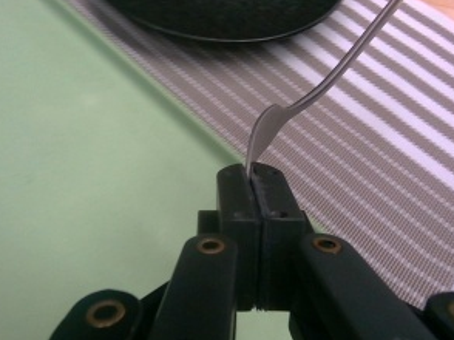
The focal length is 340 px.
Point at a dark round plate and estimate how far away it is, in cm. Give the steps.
Location: (204, 14)
Edge pixels: (125, 14), (326, 14)
Size in the image = 326 - 125 = 201 px
Actual size ~ 13.9 cm
Distance from the camera = focal length * actual size / size in the image = 340 * 13.9 / 201 = 23.5 cm
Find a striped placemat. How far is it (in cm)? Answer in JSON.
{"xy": [396, 156], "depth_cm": 21.3}
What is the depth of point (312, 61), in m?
0.243
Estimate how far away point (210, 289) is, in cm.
6.0
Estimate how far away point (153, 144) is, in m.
0.197
